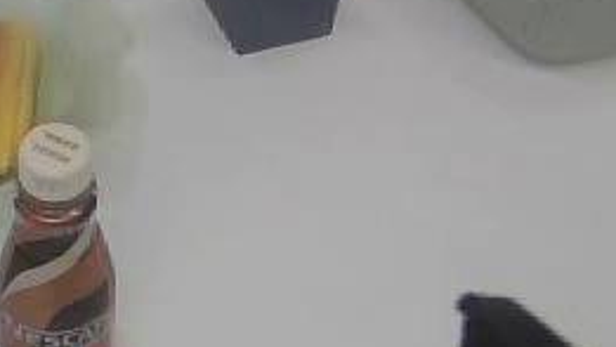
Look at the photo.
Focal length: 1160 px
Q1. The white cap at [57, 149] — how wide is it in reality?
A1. about 3.0 centimeters

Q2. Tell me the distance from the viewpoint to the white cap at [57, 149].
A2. about 48.9 centimeters

